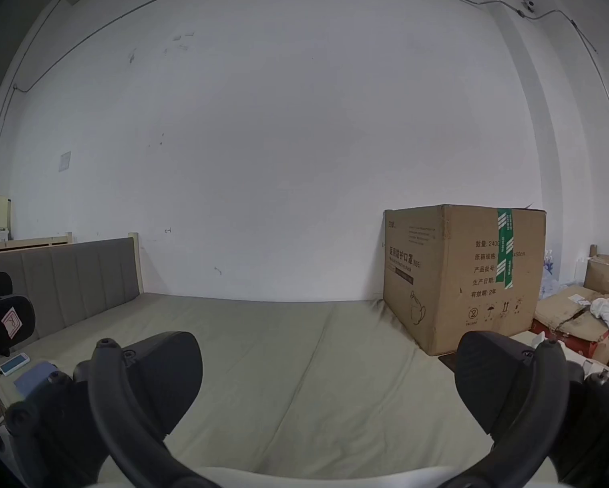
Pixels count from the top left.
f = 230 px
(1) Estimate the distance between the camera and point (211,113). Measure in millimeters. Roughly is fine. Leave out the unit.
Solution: 1148
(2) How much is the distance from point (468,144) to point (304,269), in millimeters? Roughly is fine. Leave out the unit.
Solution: 1310
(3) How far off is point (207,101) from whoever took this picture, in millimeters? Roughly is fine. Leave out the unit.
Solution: 1140
